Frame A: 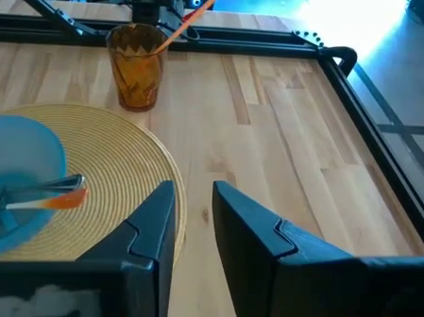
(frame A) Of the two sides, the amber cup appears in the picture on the left.
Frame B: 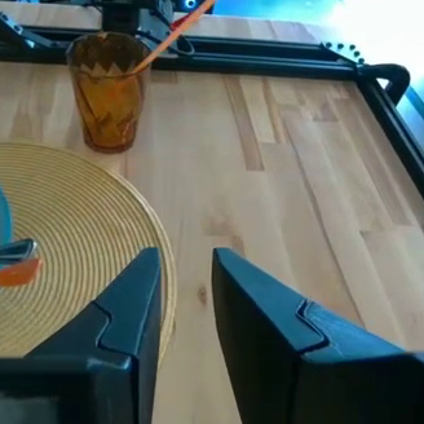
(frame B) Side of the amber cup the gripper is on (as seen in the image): right
